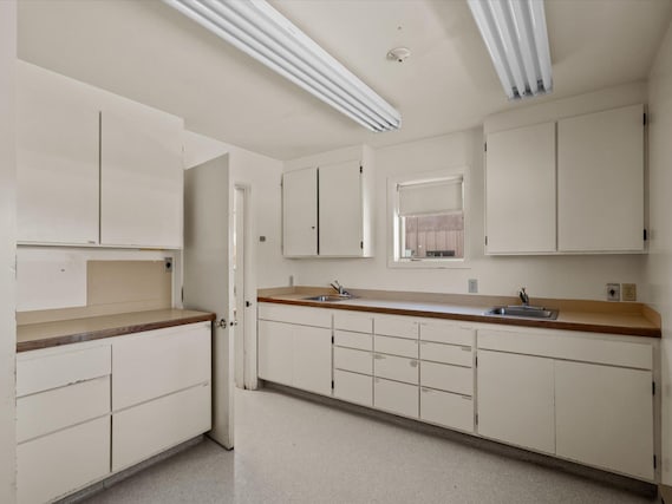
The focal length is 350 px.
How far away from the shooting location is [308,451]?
248cm

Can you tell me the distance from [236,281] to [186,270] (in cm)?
83

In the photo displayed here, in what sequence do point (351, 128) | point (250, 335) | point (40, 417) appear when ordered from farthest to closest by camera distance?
point (250, 335), point (351, 128), point (40, 417)

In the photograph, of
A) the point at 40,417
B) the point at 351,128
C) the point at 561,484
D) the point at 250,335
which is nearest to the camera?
the point at 40,417

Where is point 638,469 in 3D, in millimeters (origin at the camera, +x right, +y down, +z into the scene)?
(1708, 1229, 2012)

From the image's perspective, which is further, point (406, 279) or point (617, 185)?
point (406, 279)

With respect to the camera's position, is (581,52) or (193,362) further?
(193,362)

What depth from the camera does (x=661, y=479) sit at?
195cm

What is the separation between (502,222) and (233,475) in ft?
8.69

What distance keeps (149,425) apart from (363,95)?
2580mm

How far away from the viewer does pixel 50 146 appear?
2.10m

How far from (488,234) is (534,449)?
5.07 ft

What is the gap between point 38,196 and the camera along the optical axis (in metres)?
2.06

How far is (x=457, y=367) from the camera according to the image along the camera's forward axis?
8.47 feet

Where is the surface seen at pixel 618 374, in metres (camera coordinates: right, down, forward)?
(1.64, 0.72, 2.07)

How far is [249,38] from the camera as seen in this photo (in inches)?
66.2

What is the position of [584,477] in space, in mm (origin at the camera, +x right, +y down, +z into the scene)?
(1549, 1411, 2218)

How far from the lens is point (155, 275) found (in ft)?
9.40

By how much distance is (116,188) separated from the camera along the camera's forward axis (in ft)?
7.86

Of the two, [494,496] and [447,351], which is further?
[447,351]

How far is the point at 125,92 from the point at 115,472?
2.46 metres

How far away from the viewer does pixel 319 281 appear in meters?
4.10

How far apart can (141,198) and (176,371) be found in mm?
1258
